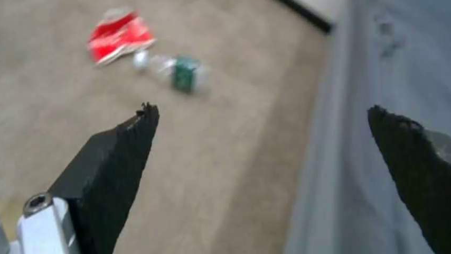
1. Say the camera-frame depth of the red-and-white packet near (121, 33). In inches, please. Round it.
26
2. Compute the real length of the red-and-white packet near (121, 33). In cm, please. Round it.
16
